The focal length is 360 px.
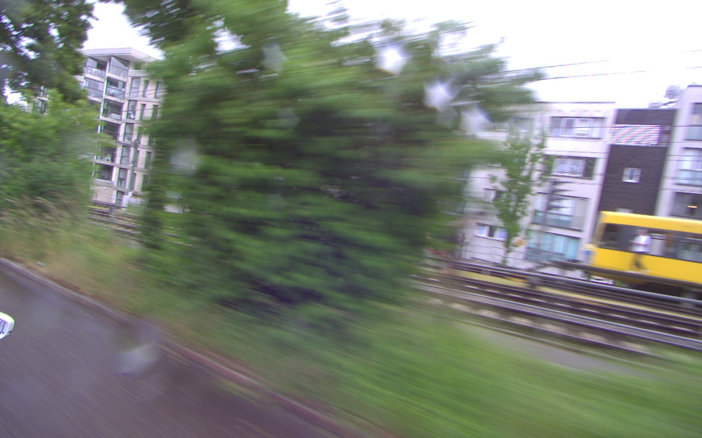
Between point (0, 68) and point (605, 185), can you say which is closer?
point (0, 68)

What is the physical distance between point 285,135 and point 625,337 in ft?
24.7

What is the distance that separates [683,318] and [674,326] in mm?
873

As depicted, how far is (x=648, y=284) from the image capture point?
16100mm

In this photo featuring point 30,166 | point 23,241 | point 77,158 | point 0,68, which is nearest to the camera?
point 23,241

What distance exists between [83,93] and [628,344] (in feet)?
52.4

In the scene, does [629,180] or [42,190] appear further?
[629,180]

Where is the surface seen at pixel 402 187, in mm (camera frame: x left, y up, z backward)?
(-452, 360, -3267)

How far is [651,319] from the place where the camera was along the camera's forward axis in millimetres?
9571

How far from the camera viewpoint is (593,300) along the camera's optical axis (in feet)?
39.5

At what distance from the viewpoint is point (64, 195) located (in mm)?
7200

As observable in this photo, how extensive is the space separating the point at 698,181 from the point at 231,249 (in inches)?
1150

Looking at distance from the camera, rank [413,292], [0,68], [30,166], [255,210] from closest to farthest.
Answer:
[255,210]
[413,292]
[30,166]
[0,68]

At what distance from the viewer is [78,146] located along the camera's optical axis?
837 cm

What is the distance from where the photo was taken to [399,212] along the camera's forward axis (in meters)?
3.36

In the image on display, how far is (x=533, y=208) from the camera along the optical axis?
26790 mm

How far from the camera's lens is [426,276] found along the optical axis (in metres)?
4.03

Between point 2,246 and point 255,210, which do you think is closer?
point 255,210

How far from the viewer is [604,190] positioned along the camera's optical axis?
25.5 metres

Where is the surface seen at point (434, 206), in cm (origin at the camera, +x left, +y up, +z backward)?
(-73, 20, -322)

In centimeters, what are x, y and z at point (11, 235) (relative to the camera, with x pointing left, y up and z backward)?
(638, -12, -675)

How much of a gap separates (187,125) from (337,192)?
1.89m

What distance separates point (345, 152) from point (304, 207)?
0.66 meters
